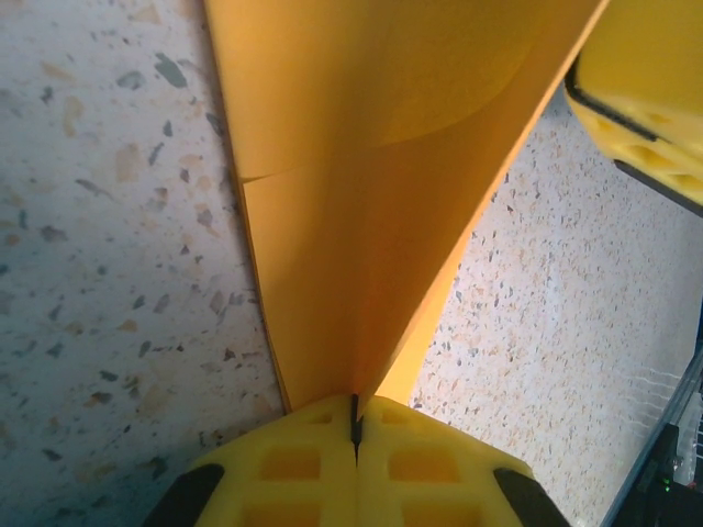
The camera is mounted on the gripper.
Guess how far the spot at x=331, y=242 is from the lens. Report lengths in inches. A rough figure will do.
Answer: 3 inches.
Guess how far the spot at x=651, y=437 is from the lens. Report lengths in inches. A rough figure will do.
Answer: 15 inches.
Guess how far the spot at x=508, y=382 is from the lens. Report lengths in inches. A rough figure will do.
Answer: 6 inches.
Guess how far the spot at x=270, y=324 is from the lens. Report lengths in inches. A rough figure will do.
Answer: 3 inches.
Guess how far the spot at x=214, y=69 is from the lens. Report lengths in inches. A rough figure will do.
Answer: 3 inches.
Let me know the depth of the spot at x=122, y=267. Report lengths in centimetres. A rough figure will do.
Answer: 6 centimetres.
